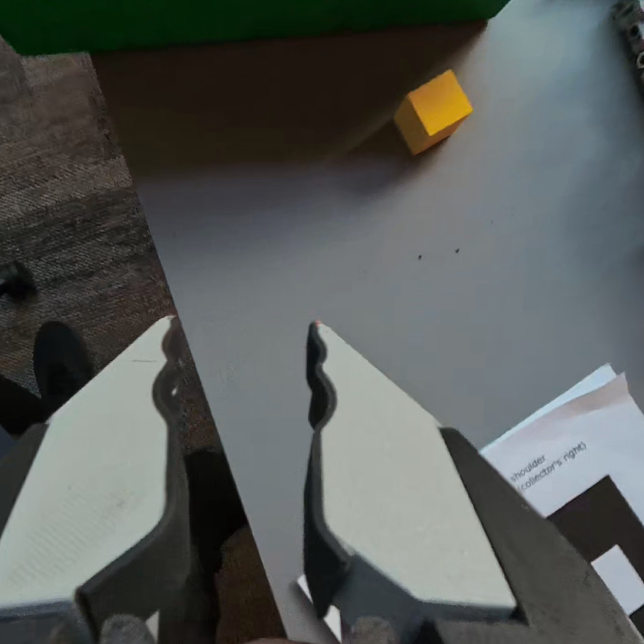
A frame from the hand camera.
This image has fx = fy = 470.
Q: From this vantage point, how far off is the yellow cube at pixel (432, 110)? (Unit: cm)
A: 27.0 cm, roughly.
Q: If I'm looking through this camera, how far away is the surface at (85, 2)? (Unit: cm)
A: That's 22.1 cm.
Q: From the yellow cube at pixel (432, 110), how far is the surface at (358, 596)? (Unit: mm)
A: About 255 mm.
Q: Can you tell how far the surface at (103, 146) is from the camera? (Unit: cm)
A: 93.0 cm.
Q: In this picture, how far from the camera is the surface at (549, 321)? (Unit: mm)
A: Its depth is about 299 mm.
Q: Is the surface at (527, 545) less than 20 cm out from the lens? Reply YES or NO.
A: YES.
